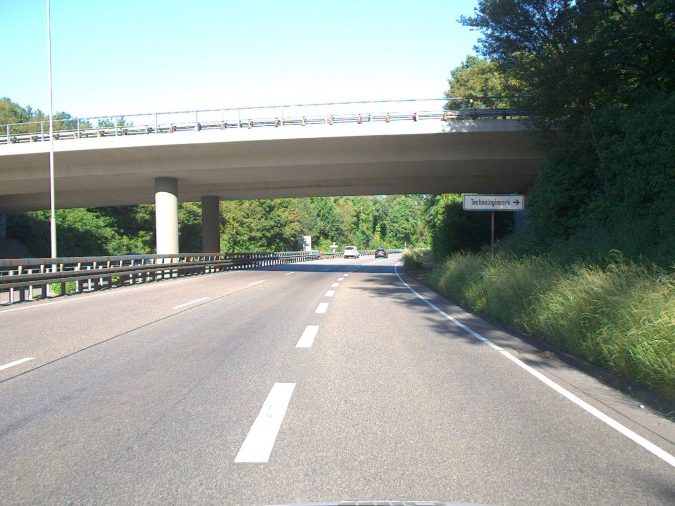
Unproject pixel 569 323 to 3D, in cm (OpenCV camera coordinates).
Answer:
(354, 102, 1028)

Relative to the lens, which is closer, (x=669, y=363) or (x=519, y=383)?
(x=669, y=363)

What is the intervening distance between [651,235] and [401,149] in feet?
61.1

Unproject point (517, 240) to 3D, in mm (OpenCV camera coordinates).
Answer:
(6655, -437, 25052)

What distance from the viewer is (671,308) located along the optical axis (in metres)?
7.26

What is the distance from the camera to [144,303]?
61.0ft

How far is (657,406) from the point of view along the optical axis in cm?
704

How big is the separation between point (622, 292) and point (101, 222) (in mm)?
67728

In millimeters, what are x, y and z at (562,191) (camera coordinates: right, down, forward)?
(7784, -2036, 23404)

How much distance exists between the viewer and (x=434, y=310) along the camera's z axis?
17516 millimetres

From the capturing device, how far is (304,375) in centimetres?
838

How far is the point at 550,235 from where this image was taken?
24.3 m

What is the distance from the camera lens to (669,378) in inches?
278

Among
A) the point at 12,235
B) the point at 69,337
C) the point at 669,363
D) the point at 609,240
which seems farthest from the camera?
the point at 12,235

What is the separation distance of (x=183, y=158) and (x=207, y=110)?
3.72m

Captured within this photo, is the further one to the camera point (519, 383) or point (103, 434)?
point (519, 383)

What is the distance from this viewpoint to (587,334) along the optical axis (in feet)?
31.9

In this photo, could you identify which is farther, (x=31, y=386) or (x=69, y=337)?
(x=69, y=337)

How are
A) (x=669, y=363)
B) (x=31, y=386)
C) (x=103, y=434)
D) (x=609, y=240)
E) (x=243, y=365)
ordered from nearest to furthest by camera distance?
(x=103, y=434) → (x=669, y=363) → (x=31, y=386) → (x=243, y=365) → (x=609, y=240)

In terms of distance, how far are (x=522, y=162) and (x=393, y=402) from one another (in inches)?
1133

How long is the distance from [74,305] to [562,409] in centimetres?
1434

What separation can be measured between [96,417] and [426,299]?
1613 cm

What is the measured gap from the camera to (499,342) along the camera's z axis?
11.7 meters
